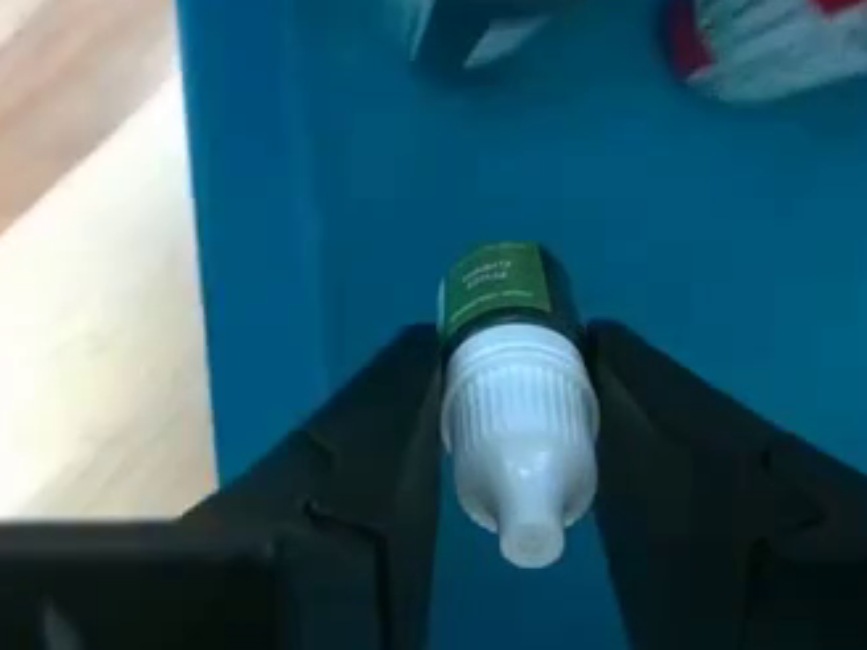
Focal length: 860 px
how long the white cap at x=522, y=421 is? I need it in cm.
2.6 cm.
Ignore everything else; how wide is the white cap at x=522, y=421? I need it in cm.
1.5 cm.
